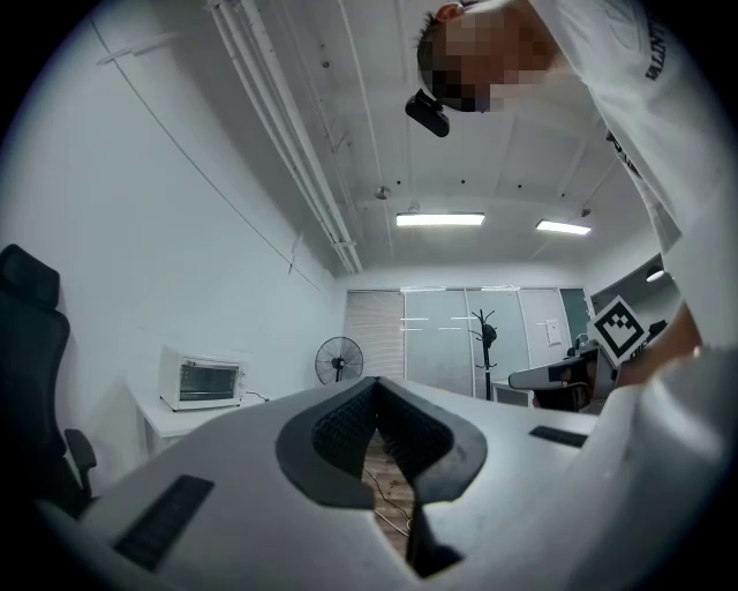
Along the viewing direction, how far away is point (310, 378)? -> about 2.30 metres
Along the viewing direction, how far away is point (487, 373)? -> about 1.74 metres
Along the viewing direction, how far away is point (242, 240)? -> about 1.28 metres
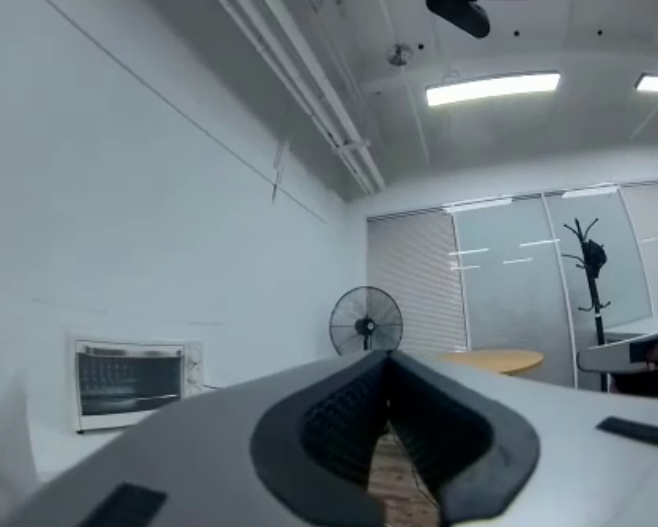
Along the viewing direction, how far away is point (273, 216)? -> about 1.87 metres
Along the viewing direction, how far away is point (473, 354)? -> about 1.77 metres
Along the viewing direction, how far away is point (377, 329)? -> about 2.35 metres
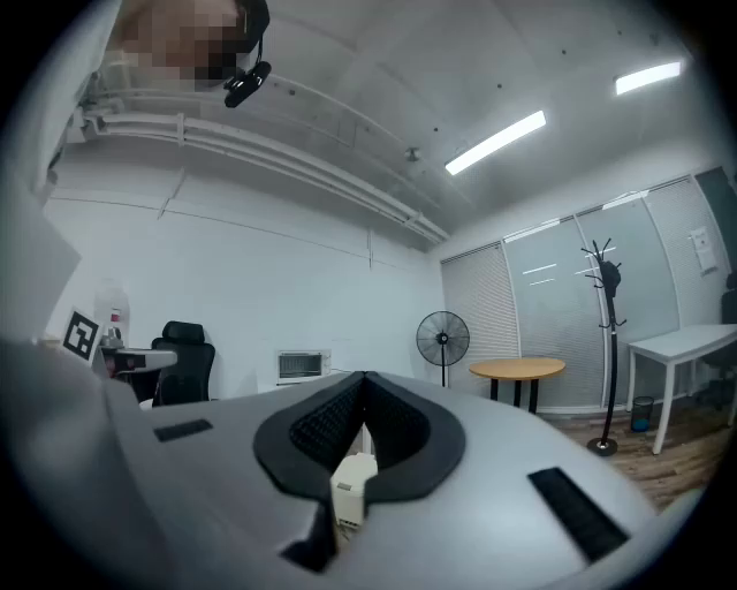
Along the viewing direction, how far away is point (500, 226)? -> about 2.14 metres
Along the viewing direction, how far away is point (434, 188)? -> about 2.76 metres
Along the viewing direction, how far away is point (491, 305)? -> about 2.17 metres
